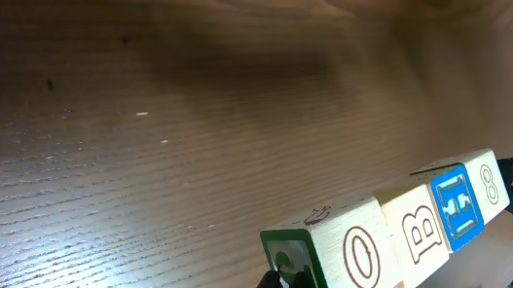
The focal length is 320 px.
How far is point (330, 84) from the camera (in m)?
0.237
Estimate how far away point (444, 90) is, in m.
0.341
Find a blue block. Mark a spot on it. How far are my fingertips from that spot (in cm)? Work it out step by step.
Where the fingertips would meet: at (283, 287), depth: about 9.5 cm
Blue block: at (451, 185), depth: about 12.6 cm
Forward = object depth - fingertip depth = 12.6 - 9.5 = 3.1 cm
Right of the fingertips: about 6.7 cm
Down from the fingertips: about -3.0 cm
Distance = sqrt(forward^2 + right^2 + down^2) = sqrt(3.1^2 + 6.7^2 + (-3.0)^2) = 8.0 cm
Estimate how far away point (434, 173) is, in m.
0.131
